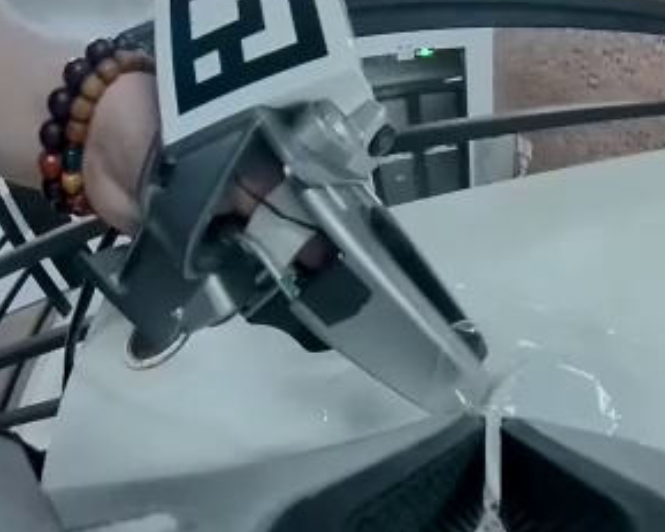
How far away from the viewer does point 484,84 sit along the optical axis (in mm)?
4883

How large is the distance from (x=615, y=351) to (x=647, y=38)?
3656mm

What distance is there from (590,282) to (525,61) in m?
5.22

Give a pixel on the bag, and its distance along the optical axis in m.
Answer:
(643, 401), 0.129 m

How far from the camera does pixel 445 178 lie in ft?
17.63

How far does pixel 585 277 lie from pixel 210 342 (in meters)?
0.28

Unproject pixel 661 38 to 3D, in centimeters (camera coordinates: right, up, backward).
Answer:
(258.5, 206.1, -167.3)

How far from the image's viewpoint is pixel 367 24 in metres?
0.39

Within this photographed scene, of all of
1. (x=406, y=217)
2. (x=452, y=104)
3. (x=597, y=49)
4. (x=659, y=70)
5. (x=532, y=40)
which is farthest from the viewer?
(x=452, y=104)

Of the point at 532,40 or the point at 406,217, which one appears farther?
the point at 532,40

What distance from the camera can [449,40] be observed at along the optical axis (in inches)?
177.71

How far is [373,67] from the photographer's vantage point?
4.79 meters

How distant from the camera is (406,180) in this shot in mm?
5326

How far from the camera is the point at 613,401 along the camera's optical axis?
0.14 meters

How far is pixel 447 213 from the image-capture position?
0.32 meters

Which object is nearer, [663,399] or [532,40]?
[663,399]

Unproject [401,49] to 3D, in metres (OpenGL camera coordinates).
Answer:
(0.789, 3.213, -4.650)

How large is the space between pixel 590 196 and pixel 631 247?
0.286 feet
